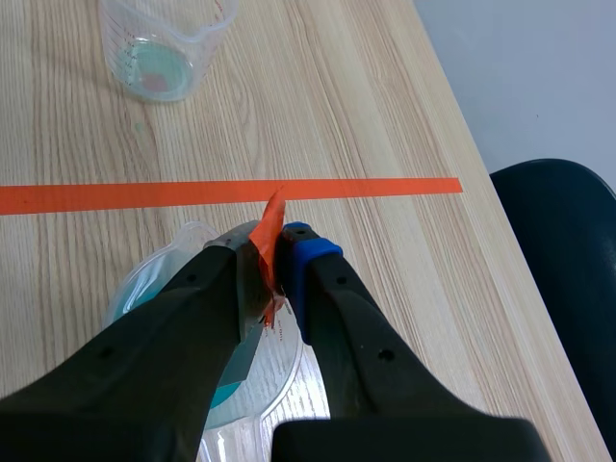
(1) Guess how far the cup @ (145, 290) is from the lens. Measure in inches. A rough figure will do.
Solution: 7 inches
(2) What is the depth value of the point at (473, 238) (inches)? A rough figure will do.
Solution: 17 inches
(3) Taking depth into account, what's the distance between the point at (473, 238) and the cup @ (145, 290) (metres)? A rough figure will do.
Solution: 0.36 metres
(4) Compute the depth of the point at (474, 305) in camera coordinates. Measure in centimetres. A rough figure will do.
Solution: 39 centimetres
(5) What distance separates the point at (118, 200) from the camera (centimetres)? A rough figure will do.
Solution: 27 centimetres
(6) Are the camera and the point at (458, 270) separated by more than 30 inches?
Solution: No
